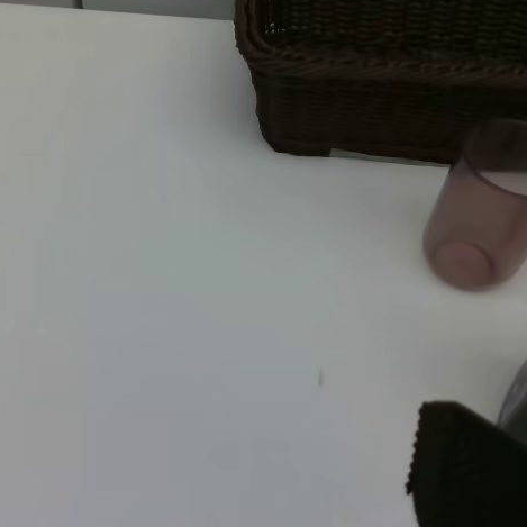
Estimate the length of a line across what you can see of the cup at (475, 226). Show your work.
Real span ≈ 10.6 cm
Edge pixels: (475, 129), (475, 289)
Span in the image = 289 − 129 = 160 px
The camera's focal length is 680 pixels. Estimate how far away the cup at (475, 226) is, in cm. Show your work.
Distance from the camera = focal length × real span / span in the image = 680 × 10.6 / 160 = 45.0 cm
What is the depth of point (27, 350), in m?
0.422
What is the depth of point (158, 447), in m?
0.385
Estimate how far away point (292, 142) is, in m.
0.525
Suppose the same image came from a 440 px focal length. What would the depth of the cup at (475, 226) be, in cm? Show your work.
Distance from the camera = focal length × real span / span in the image = 440 × 10.6 / 160 = 29.1 cm
